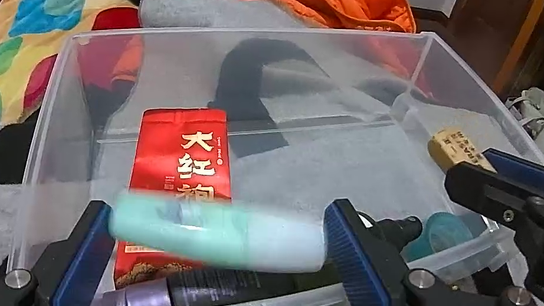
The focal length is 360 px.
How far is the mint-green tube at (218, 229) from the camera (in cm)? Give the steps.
True span ≈ 2.1 cm
Edge pixels: (214, 267), (222, 202)
Apparent span = sqrt((222 - 214)^2 + (267 - 202)^2) = 65 px
Distance from the camera = focal length * true span / apparent span = 360 * 2.1 / 65 = 11.6 cm
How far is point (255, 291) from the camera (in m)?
0.12
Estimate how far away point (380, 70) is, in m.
0.25
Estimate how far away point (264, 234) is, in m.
0.11
